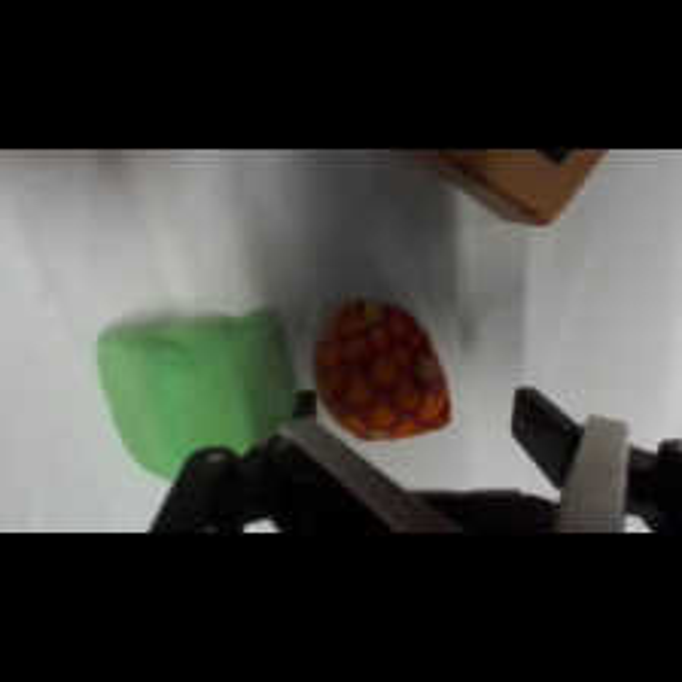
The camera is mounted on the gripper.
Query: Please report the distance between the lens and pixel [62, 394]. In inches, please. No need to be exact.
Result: 8 in
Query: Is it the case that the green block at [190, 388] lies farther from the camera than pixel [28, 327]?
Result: no
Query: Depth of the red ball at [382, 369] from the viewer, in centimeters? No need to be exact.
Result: 17 cm
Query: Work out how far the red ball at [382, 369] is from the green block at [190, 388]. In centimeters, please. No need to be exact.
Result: 9 cm
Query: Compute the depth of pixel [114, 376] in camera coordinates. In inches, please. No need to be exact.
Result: 7 in
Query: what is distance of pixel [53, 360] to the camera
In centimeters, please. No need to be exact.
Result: 21 cm
